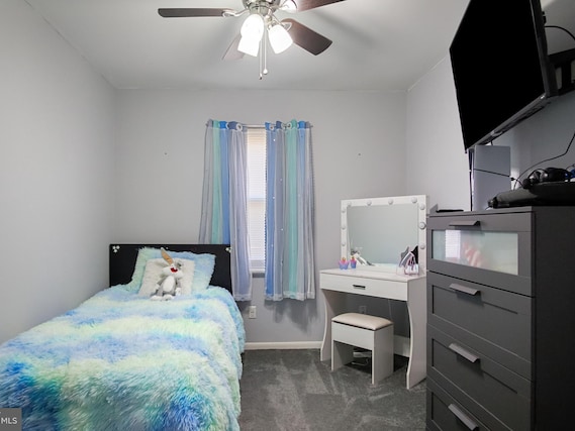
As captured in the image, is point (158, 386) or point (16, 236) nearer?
point (158, 386)

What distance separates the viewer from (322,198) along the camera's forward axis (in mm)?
3508

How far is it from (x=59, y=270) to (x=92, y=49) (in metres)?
1.60

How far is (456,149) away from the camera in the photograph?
8.87 ft

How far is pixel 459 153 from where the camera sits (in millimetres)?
2665

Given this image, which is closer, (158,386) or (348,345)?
(158,386)

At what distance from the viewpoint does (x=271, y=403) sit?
237cm

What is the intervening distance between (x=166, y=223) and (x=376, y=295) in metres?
1.98

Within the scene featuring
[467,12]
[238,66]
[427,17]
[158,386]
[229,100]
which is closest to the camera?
[158,386]

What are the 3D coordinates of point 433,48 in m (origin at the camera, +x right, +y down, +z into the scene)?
(1.06, -1.22, 2.68)

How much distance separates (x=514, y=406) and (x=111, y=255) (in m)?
3.06

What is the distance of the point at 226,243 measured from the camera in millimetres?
3330

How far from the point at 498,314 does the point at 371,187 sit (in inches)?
91.0

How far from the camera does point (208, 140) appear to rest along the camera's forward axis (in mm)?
3370

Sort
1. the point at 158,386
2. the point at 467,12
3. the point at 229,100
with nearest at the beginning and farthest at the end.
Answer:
the point at 158,386 → the point at 467,12 → the point at 229,100

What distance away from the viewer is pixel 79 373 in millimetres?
1345

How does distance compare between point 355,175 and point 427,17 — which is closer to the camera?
point 427,17

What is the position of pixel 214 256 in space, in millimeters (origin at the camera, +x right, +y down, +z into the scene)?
(-655, 371, 3235)

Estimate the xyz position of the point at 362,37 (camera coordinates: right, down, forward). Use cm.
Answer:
(51, -121, 249)

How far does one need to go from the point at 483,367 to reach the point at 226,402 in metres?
1.01

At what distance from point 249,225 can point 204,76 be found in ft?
4.57

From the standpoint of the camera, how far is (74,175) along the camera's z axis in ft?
8.32

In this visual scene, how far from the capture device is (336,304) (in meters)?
3.21
